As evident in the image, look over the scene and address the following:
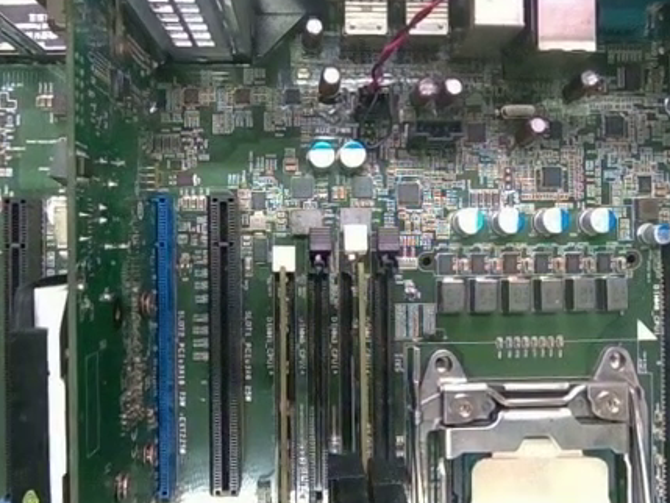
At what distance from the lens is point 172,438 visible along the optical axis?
0.188 m

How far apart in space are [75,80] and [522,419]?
15.5 cm

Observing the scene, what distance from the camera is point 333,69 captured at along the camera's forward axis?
0.599 ft

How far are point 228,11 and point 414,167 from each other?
0.243 ft

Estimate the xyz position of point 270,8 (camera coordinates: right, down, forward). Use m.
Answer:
(-0.019, -0.074, 0.186)

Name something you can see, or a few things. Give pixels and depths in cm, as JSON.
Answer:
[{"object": "socket", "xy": [541, 438], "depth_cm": 19.1}]

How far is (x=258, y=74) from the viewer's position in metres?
0.194

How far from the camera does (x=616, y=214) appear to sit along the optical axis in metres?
0.199

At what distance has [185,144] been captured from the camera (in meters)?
0.192

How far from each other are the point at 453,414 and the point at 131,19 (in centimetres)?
14.3

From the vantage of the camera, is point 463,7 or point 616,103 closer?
point 463,7

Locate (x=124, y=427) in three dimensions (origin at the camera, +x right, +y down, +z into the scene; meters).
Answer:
(-0.051, 0.042, 0.148)

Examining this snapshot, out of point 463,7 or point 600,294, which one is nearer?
point 463,7

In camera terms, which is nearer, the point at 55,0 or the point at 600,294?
the point at 55,0

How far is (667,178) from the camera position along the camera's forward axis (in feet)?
0.656

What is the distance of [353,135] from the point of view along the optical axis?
0.639ft

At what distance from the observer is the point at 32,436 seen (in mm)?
122

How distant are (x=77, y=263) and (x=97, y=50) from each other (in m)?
0.047
